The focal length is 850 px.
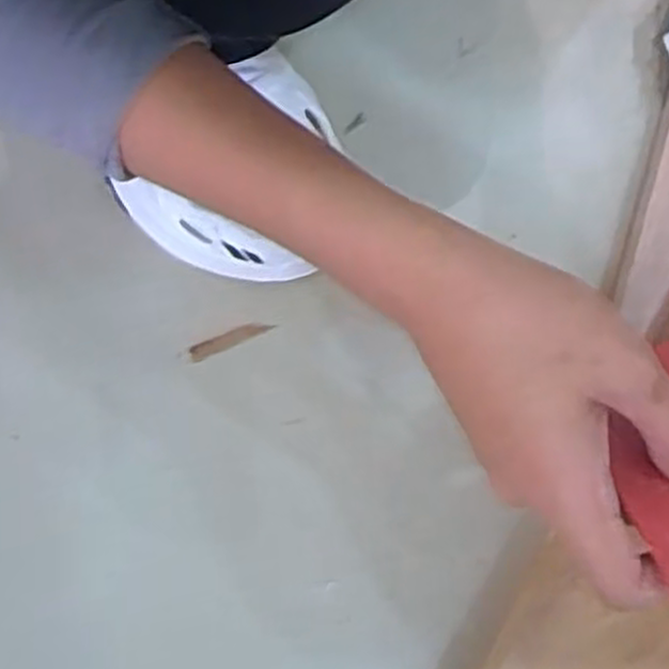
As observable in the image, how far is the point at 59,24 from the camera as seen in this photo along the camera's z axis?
11.09 inches

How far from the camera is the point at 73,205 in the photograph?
45.8 centimetres

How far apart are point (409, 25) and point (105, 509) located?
0.33 metres

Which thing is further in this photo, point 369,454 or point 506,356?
point 369,454

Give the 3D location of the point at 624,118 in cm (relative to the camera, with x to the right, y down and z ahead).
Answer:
(17.1, -12.8, 50.5)

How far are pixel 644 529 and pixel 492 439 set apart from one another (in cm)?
5.7

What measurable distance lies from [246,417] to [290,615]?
100mm

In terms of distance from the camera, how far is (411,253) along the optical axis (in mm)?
278

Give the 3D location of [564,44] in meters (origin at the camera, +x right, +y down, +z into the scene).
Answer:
(0.139, -0.175, 0.511)

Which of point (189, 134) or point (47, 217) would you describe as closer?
point (189, 134)

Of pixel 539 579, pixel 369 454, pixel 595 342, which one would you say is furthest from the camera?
pixel 369 454

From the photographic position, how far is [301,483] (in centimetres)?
44.6

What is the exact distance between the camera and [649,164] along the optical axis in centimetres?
48.8

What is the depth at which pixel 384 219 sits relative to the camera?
28.2 centimetres

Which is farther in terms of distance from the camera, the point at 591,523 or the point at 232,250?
the point at 232,250

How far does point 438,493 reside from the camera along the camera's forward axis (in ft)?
1.47

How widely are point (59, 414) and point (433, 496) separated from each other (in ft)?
0.66

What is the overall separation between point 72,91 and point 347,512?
25.4 centimetres

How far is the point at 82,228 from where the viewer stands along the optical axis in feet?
1.50

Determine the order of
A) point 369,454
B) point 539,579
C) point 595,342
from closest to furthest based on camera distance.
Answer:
point 595,342 → point 539,579 → point 369,454

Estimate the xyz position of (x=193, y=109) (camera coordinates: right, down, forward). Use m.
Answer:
(-0.049, -0.079, 0.289)

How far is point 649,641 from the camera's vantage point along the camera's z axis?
39.9 cm

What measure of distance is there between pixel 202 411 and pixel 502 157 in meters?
0.22
